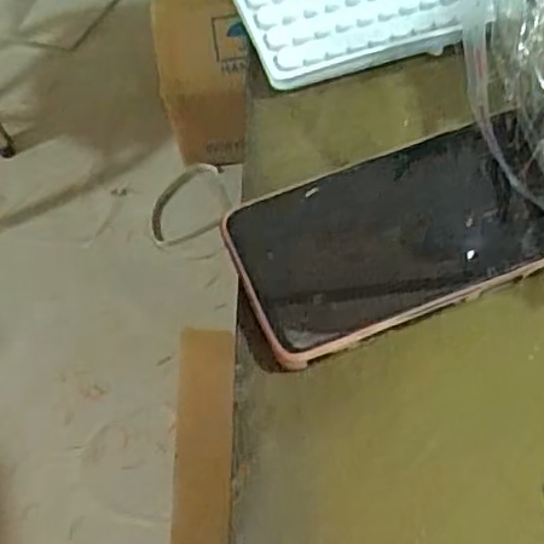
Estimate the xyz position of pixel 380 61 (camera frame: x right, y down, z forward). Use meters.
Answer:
(0.054, -0.105, 0.386)

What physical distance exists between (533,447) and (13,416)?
3.059 feet

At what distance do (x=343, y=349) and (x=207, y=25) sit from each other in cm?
85.5

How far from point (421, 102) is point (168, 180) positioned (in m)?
0.914

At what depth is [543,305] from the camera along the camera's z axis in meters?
0.320

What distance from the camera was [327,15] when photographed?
0.394m

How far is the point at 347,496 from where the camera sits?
28.7cm

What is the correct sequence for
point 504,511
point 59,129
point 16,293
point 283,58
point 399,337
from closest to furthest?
point 504,511 → point 399,337 → point 283,58 → point 16,293 → point 59,129

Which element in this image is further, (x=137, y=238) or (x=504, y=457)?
(x=137, y=238)

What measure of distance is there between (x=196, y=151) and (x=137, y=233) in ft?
0.520

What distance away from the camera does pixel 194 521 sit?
78.3 cm

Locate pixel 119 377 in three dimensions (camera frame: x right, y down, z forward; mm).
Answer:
(-213, 147, 1105)

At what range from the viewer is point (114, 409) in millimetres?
1087

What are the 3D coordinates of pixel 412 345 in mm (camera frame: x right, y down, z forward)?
(57, 29, 316)

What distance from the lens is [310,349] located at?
0.303 metres

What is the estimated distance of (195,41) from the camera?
109.9 cm

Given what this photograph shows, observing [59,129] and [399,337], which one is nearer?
[399,337]

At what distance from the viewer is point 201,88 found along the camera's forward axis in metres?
1.151

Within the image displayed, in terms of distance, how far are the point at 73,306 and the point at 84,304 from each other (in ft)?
0.054

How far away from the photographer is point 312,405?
305 millimetres

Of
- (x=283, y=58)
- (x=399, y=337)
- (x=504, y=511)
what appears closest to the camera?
(x=504, y=511)

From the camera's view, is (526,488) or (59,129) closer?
(526,488)

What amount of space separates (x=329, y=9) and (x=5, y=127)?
3.559ft
